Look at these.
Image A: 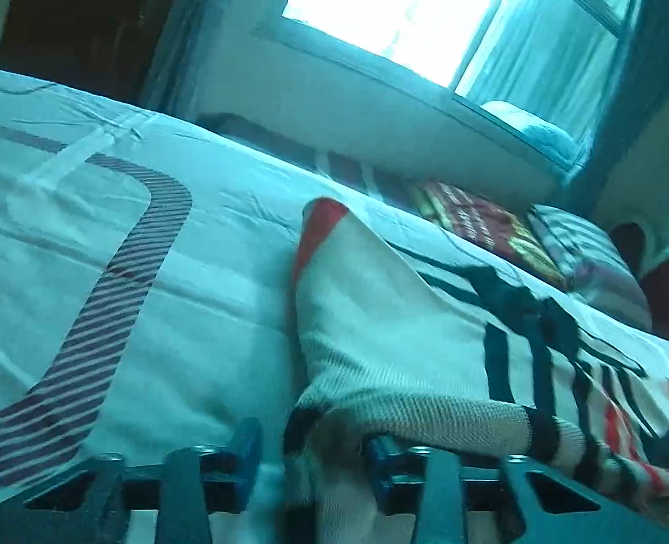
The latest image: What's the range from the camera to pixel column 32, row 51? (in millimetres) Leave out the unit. 1377
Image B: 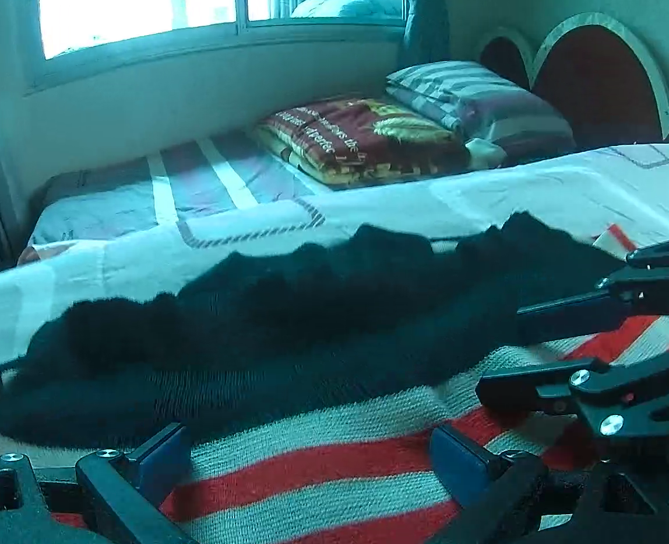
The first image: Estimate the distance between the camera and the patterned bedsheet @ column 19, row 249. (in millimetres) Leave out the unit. 170
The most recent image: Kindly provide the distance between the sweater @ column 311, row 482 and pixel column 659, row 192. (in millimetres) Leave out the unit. 550
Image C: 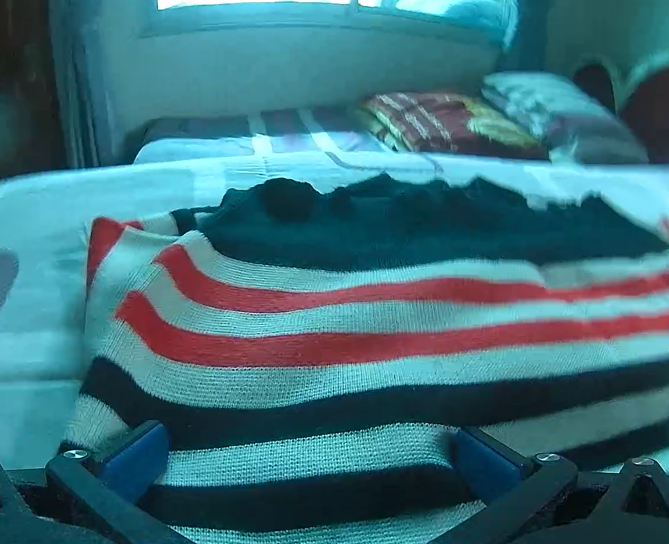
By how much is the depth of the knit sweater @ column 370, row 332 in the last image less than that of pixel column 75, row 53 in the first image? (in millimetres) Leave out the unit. 1251
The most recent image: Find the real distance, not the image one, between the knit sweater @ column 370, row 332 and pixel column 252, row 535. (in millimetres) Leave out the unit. 94
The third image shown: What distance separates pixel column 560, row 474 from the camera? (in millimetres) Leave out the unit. 83
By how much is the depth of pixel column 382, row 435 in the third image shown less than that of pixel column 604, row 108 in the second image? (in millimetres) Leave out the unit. 1188
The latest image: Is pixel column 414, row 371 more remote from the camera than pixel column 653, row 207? nope
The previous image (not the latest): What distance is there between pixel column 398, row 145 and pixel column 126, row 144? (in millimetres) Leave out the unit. 993
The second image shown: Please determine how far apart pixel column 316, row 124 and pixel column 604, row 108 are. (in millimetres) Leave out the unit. 1085
